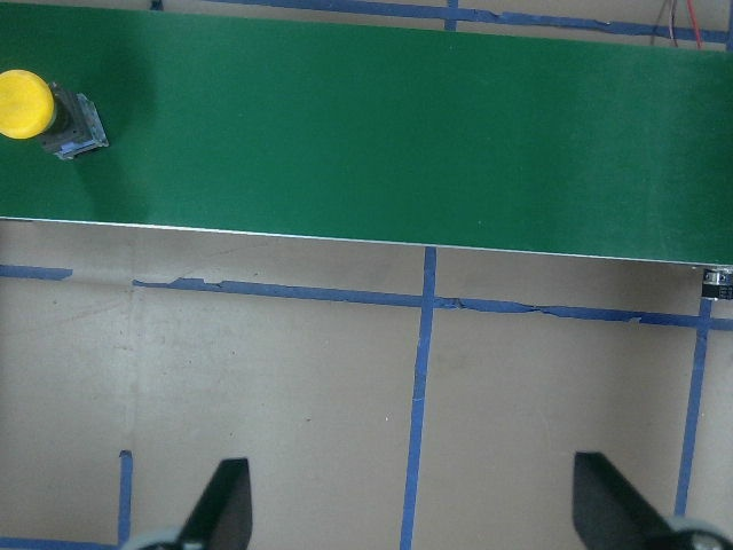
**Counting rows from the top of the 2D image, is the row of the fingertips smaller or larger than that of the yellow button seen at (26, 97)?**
Larger.

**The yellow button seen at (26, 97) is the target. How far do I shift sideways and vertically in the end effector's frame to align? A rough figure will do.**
Left: 211 millimeters and up: 143 millimeters.

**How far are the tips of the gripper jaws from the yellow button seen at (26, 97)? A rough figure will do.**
303 millimeters.

